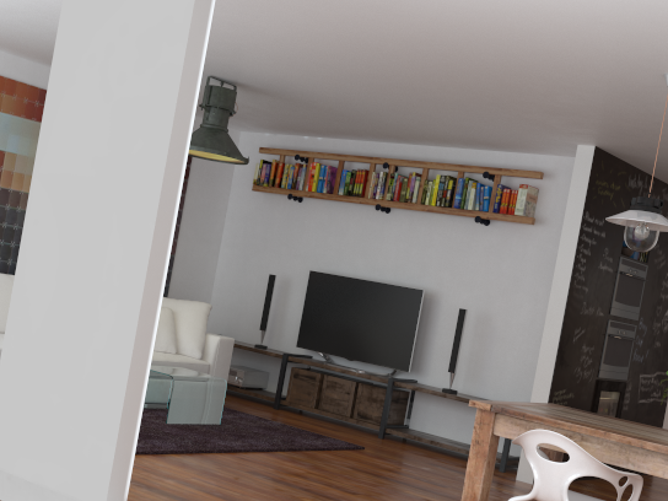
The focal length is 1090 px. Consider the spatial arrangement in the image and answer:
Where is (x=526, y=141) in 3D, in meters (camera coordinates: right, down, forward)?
(1.46, -0.82, 8.32)

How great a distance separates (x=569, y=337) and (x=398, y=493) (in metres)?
2.15

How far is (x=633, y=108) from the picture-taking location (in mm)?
6443

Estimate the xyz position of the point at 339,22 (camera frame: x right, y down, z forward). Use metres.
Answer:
(0.03, -1.17, 5.67)

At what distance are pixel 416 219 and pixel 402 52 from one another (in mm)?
3464

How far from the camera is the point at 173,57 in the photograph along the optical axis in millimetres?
4228

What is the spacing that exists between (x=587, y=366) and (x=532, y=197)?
142 cm

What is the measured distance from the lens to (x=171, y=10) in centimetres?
427

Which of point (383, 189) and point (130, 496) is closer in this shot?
point (130, 496)

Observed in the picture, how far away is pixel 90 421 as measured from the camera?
4.25m

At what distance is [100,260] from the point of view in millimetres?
4331

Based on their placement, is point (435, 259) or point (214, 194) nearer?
point (435, 259)

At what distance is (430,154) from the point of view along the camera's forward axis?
944cm

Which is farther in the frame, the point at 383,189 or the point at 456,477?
the point at 383,189

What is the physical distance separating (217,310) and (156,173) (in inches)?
258

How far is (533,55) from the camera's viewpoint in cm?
562

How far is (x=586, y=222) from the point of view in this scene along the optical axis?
315 inches

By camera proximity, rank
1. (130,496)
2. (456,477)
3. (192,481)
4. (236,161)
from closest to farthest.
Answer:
(130,496) → (192,481) → (456,477) → (236,161)

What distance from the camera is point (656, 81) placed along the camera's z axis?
5.69m

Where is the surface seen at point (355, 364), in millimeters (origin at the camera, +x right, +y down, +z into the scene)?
(190, 1008, 9609)

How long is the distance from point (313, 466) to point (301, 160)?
391cm

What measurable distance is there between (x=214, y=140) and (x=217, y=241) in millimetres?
2987

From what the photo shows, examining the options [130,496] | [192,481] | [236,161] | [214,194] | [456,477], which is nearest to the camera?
[130,496]
